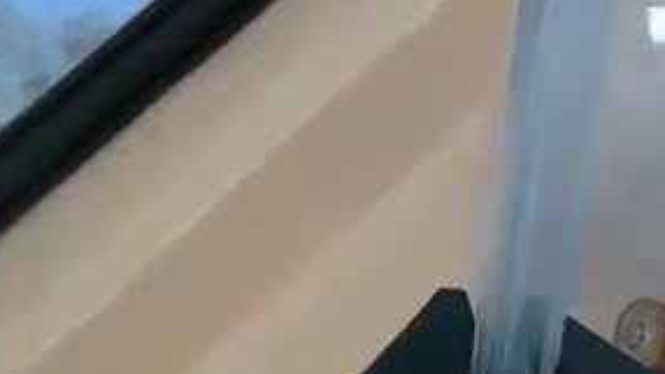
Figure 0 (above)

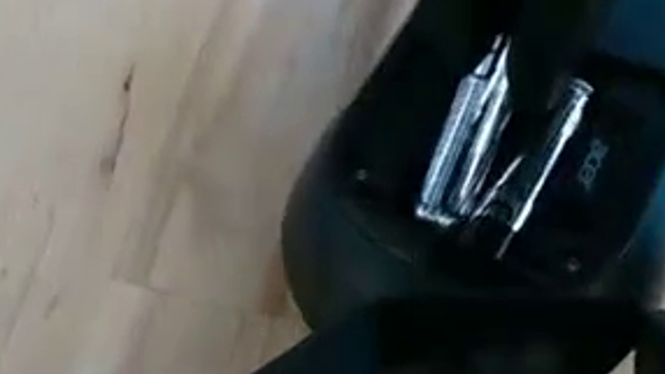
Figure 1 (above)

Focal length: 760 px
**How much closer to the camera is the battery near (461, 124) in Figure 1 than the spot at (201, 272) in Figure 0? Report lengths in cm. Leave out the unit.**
14.9

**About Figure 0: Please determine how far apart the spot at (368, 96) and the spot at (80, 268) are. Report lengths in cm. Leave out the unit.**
11.7

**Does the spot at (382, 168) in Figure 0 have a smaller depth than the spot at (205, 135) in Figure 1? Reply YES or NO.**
NO.

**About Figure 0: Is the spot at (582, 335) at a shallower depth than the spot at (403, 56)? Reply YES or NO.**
YES.

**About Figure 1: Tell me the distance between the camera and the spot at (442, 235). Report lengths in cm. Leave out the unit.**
10.4

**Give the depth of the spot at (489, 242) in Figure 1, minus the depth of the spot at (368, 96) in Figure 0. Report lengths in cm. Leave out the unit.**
-16.1

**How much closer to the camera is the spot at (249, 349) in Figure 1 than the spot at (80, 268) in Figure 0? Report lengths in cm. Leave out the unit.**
14.6

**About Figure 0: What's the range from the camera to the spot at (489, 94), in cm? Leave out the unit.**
25.0

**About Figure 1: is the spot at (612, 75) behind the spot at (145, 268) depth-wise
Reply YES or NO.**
NO.

